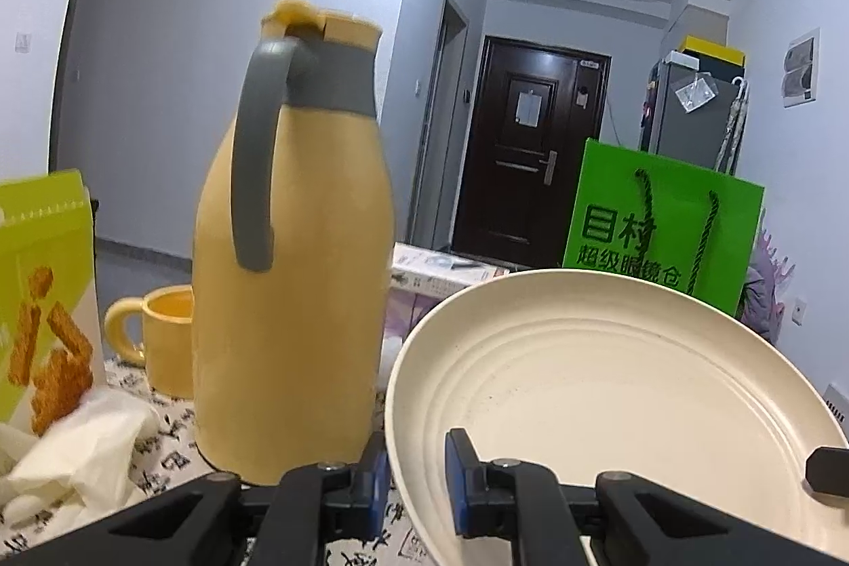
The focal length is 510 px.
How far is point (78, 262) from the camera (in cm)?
32.3
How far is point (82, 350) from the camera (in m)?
0.338
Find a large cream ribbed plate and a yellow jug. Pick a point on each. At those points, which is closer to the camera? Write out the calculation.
Large cream ribbed plate: pixel (582, 373), depth ≈ 21.2 cm
Yellow jug: pixel (292, 240), depth ≈ 28.1 cm
Depths: 21.2 < 28.1
Closer: large cream ribbed plate
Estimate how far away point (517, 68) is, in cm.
439.0
